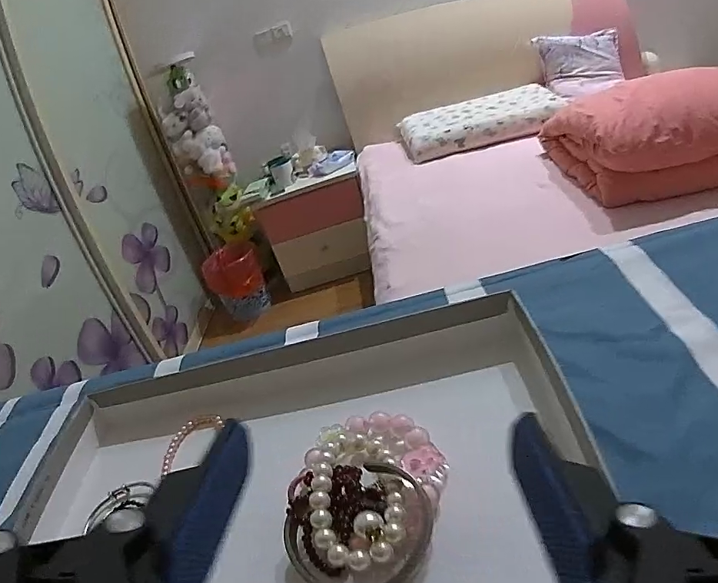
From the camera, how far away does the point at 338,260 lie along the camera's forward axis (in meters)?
2.02

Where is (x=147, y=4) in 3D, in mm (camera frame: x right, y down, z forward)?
(-1009, -1349, 1772)

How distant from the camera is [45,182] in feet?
4.14

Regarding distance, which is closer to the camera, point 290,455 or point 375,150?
point 290,455

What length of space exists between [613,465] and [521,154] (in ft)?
4.79

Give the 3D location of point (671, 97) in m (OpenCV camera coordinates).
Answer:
(0.764, -0.487, 0.916)

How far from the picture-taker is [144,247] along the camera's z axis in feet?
5.82

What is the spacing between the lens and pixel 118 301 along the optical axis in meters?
1.52

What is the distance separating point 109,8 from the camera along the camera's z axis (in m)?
1.72

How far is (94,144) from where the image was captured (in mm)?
1544

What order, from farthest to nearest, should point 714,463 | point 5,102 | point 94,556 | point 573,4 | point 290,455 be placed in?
point 573,4, point 5,102, point 290,455, point 714,463, point 94,556

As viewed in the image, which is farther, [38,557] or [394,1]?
[394,1]

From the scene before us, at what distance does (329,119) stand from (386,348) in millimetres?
1966

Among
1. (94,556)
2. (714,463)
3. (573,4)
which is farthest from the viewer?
(573,4)

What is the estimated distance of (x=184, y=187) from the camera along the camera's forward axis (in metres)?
2.20

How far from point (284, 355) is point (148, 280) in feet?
5.38

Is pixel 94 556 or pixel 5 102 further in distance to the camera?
pixel 5 102

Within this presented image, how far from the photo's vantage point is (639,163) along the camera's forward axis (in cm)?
91.9

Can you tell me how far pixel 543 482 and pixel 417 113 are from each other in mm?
2016

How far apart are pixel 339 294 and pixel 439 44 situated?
3.865 feet

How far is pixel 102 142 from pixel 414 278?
1.38m

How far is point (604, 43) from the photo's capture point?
1.73 meters

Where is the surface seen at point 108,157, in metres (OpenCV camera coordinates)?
(-0.984, -0.528, 1.626)
